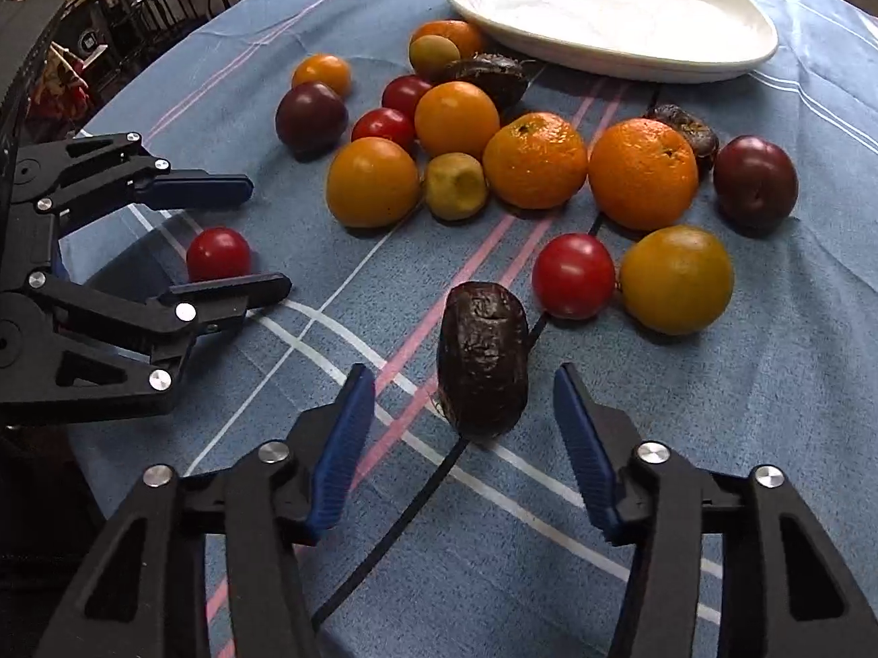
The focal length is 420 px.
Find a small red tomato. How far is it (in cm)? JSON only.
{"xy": [572, 278], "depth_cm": 12.9}
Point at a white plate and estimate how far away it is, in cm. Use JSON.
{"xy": [617, 11], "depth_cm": 26.5}
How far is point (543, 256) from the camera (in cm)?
13.6
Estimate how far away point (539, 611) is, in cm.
8.9
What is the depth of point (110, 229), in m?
0.19
